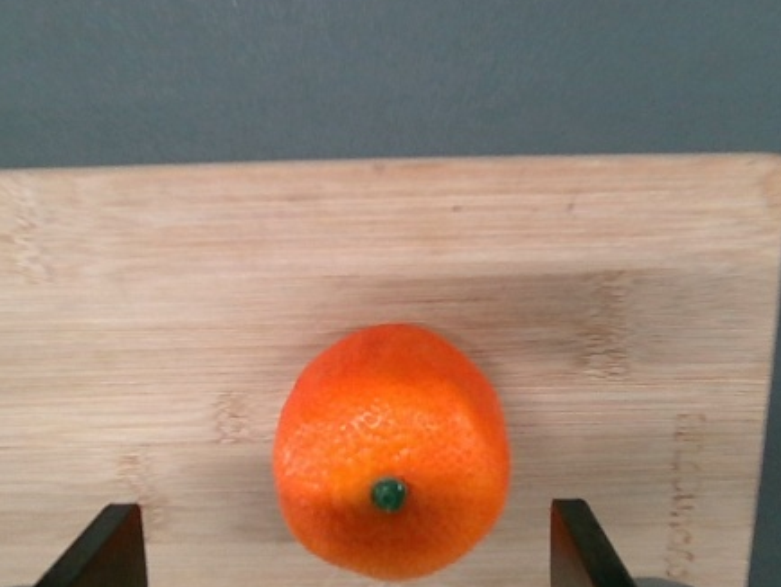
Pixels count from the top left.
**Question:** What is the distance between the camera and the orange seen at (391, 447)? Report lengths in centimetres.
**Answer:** 17.7 centimetres

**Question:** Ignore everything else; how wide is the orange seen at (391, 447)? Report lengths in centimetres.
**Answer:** 6.4 centimetres

